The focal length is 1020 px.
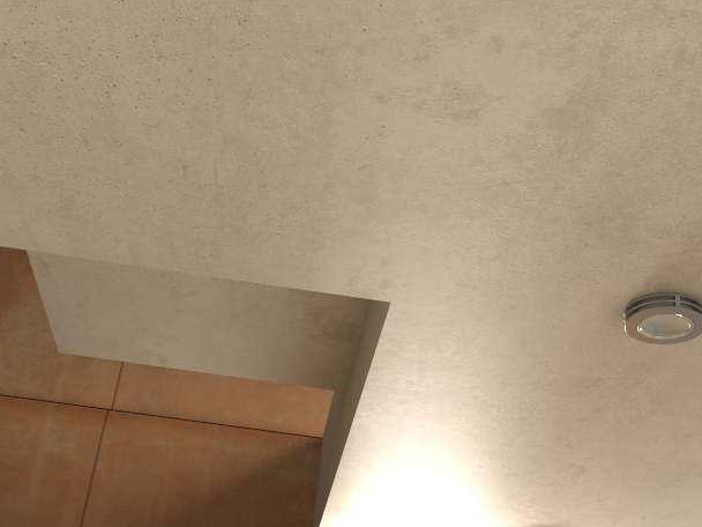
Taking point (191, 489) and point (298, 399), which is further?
point (298, 399)

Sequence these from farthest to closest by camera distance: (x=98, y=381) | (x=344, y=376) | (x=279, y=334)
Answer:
(x=98, y=381) → (x=344, y=376) → (x=279, y=334)

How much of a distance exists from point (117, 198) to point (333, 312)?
1.11 m

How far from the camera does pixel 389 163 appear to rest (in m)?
1.90

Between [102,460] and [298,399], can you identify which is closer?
[102,460]

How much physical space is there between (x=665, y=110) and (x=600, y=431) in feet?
4.65

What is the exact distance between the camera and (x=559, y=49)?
5.24ft

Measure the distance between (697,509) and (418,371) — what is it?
4.34 ft

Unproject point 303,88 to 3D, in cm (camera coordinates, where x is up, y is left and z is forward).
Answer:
(30, 8, 174)

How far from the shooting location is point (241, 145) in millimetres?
1897

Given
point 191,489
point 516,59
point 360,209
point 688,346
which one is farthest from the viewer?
point 191,489

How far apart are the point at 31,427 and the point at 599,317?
3168 millimetres

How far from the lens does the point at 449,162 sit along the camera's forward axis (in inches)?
73.9

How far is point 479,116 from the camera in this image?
1.76 metres

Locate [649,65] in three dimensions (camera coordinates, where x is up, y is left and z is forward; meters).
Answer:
(0.31, -0.47, 1.61)

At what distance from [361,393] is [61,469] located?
7.49ft

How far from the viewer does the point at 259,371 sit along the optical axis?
3.51 metres

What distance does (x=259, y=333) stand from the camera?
3.25m

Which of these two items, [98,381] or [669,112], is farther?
[98,381]

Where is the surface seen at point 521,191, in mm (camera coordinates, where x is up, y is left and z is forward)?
(136, -322, 1933)

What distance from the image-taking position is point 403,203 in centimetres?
201

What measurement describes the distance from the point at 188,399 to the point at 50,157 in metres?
3.07

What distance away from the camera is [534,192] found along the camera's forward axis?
76.1 inches
